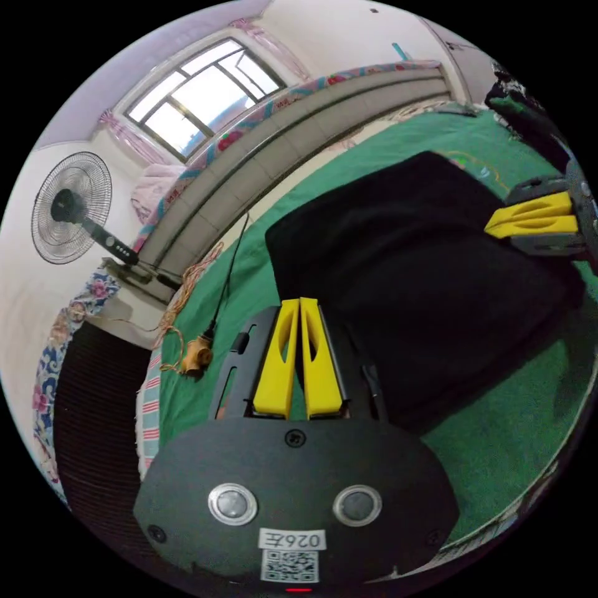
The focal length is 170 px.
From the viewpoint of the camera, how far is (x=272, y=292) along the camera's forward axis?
0.357 meters

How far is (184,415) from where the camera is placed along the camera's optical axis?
13.29 inches

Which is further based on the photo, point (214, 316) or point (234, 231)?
point (234, 231)

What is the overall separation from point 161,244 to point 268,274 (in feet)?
3.534

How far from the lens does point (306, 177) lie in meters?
0.493

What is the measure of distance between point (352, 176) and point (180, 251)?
118.3 centimetres

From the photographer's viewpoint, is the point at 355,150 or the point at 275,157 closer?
the point at 355,150

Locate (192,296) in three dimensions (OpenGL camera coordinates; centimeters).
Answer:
(-39.5, 2.5, -56.3)

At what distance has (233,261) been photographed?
478 millimetres

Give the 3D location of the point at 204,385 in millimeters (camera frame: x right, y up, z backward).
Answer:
(-229, -190, -346)

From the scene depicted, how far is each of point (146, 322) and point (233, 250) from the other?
3.304 feet

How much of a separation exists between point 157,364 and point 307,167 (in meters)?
1.014

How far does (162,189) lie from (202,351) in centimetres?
192.6

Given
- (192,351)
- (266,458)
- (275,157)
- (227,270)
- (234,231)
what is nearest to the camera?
(266,458)

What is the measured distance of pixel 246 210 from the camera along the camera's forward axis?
1.022m

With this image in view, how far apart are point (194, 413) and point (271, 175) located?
1.270m

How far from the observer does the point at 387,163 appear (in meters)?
0.314

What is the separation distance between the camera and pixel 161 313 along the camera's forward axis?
3.681ft

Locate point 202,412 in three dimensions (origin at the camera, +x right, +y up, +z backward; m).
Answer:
(-0.223, -0.243, -0.308)

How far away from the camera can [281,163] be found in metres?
0.920

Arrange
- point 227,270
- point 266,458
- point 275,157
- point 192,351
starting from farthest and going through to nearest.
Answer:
1. point 275,157
2. point 227,270
3. point 192,351
4. point 266,458

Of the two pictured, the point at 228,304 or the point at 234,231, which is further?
the point at 234,231

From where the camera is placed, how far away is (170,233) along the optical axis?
91.5cm
